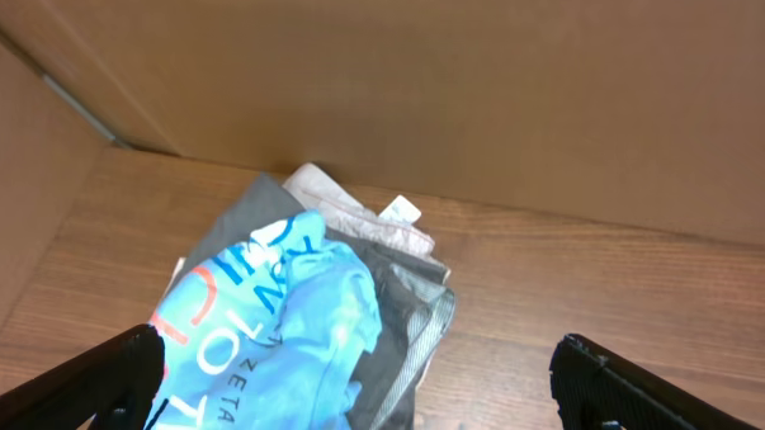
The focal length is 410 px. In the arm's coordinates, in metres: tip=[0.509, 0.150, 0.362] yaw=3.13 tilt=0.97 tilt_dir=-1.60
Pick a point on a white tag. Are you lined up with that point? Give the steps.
White tag: pixel (400, 212)
Spot straight below the gripper: (352, 409)
Gap right in the picture: about 0.057 m
Gap up in the picture: about 0.227 m
Picture right, in the arm's axes = (cos(yaw), sin(yaw)) = (cos(3.13), sin(3.13)) = (-1.000, 0.012)
Picture up, in the arm's axes = (-sin(yaw), cos(yaw)) = (-0.012, -1.000)
Move = gap right * picture right + gap up * picture up = 0.057 * (-1.000, 0.012) + 0.227 * (-0.012, -1.000) = (-0.060, -0.226) m
New position = tip + move = (0.509, 0.150) + (-0.060, -0.226) = (0.449, -0.076) m
Distance to move = sqrt((-0.060)^2 + (-0.226)^2) = 0.234 m
Lined up (within 0.02 m)? 0.234 >= 0.02, so no
